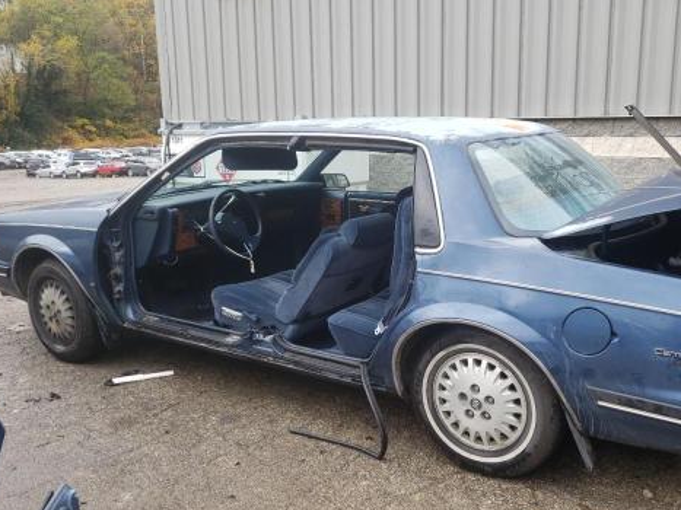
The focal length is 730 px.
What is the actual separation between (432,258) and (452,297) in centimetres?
21

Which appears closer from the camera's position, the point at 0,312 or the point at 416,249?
the point at 416,249

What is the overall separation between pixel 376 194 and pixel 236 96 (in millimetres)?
6895

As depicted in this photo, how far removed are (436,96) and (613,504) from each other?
24.2 ft

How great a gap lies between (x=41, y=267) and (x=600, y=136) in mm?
6403

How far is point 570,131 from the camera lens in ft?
28.4

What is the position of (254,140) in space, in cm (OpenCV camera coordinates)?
(-45, -60, 389)

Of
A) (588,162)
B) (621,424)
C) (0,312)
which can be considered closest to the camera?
(621,424)

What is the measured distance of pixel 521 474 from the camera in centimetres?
307

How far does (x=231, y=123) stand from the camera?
11549mm

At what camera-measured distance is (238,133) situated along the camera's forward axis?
391cm

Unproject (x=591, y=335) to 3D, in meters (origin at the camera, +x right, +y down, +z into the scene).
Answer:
(0.96, 0.31, 2.72)

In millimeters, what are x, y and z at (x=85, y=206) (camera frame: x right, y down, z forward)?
(-1654, -313, 4832)

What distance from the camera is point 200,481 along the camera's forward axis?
3.26m

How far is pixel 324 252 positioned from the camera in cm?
383

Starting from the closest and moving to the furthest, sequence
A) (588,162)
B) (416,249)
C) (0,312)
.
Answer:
1. (416,249)
2. (588,162)
3. (0,312)

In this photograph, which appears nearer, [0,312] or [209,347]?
[209,347]

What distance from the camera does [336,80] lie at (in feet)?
34.0

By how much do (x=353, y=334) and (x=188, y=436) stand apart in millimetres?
1015

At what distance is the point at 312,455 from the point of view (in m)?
3.45

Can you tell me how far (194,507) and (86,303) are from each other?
6.48 ft

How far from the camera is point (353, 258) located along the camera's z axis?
3.86 meters

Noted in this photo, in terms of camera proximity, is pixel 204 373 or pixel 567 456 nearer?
pixel 567 456
